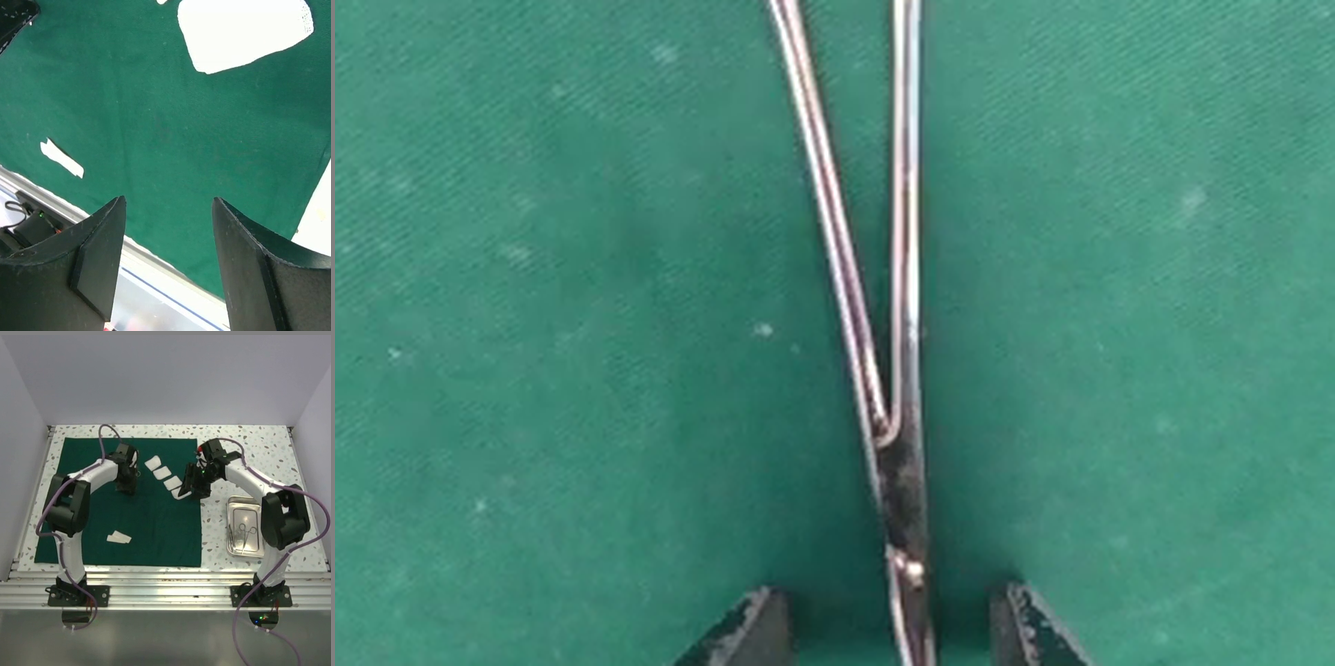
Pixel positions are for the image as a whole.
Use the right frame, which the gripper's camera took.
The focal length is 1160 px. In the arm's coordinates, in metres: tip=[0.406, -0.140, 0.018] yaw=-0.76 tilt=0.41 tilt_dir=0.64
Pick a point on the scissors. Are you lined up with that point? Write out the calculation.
Scissors: at (892, 435)
Going straight down, the gripper lands at: (890, 602)
Gap right in the picture ≈ 0.001 m
Gap up in the picture ≈ 0.024 m
Picture right, in the arm's axes = (cos(yaw), sin(yaw)) = (cos(-0.76), sin(-0.76)) = (0.725, -0.689)
Picture up, in the arm's axes = (-sin(yaw), cos(yaw)) = (0.689, 0.725)
Move = gap right × picture right + gap up × picture up = 0.001 × (0.725, -0.689) + 0.024 × (0.689, 0.725) = (0.017, 0.017) m
New position = tip + move = (0.406, -0.140) + (0.017, 0.017) = (0.423, -0.123) m
Length of the move = √(0.017² + 0.017²) = 0.024 m
Lined up (within 0.02 m)? 0.024 ≥ 0.02, so no
